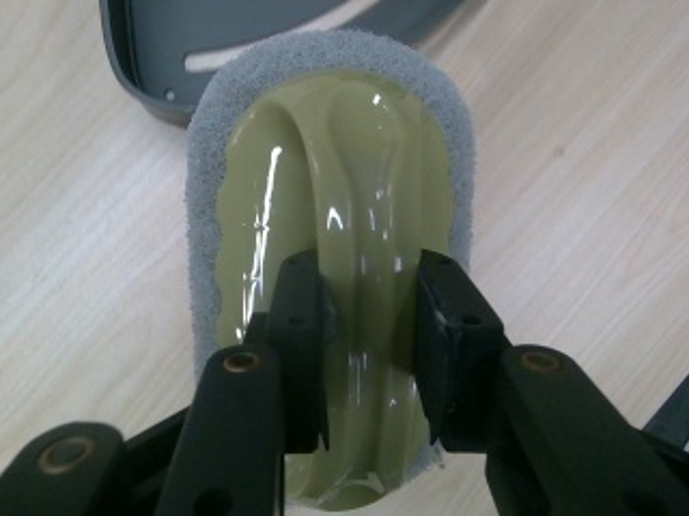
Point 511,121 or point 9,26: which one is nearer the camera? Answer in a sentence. I'd say point 9,26.
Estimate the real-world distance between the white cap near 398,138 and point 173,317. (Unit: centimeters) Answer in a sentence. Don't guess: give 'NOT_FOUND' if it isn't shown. NOT_FOUND
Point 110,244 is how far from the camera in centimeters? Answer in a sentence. The camera is 20.8 centimetres from point 110,244.
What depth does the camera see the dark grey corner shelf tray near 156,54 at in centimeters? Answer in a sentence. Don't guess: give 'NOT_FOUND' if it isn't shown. The depth is 19.7 centimetres.
